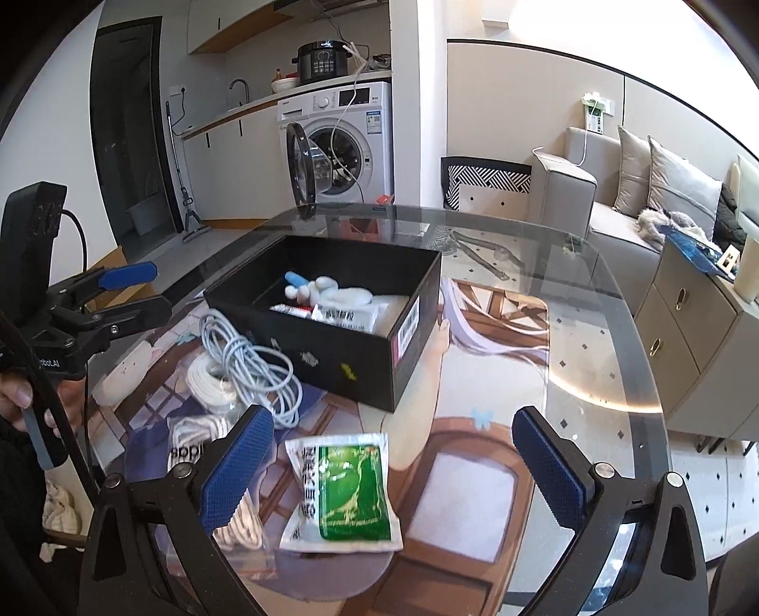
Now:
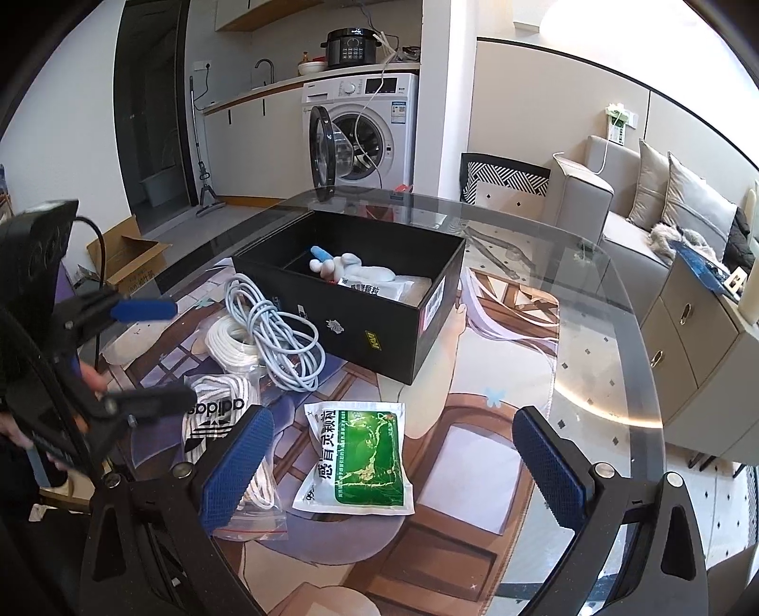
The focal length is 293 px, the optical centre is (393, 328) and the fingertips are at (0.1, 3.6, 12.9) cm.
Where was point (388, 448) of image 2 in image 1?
[372, 483]
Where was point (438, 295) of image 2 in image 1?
[413, 318]
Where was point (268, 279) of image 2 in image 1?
[241, 313]
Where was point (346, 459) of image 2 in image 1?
[329, 497]
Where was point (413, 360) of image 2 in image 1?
[391, 389]
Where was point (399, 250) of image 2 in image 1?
[373, 271]
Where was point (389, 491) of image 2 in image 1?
[375, 527]
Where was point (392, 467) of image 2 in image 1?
[377, 502]
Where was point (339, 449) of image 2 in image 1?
[321, 487]
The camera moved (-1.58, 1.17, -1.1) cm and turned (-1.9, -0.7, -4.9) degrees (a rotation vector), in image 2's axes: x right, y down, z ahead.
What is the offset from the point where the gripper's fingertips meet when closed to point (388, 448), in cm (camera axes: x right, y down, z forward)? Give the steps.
Match in image 1: (372, 483)
Lens distortion: too large to triangulate
Depth by eye ~ 17.1 cm
Right of the camera ~ -0.3 cm
Down from the camera ~ 7.5 cm
Offset = (right, down, depth) - fingertips = (-0.3, 7.5, 17.1) - (0.1, 3.6, 12.9) = (-0.4, 3.9, 4.2) cm
Is that point where the fingertips would close? no
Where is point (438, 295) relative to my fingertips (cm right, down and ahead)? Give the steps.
Match in image 1: (413, 318)
Lens distortion: small
Corrected for the turn = (413, 318) rotated by (1.9, 0.7, 4.9) degrees = (418, 310)
Shift in x = 418 - 438 = -20 px
Pixels from centre = 418 - 393 = 25 px
Depth = (focal length * move right - pixels from centre * move ahead) / shift = (293 * (-1.58) - 25 * (-1.1)) / (-20) = (-462.94 - (-27.5)) / (-20) = -435.44 / (-20) = 21.8 cm
Right of the camera = (x - centre x) * depth / focal length = (438 - 393) * 21.8 / 293 = 3.3 cm
Down from the camera = (y - centre y) * depth / focal length = (295 - 328) * 21.8 / 293 = -2.5 cm
Offset = (right, down, depth) - fingertips = (3.3, -2.5, 21.8) - (0.1, 3.6, 12.9) = (3.2, -6.1, 8.9) cm
Is that point where the fingertips would close? no
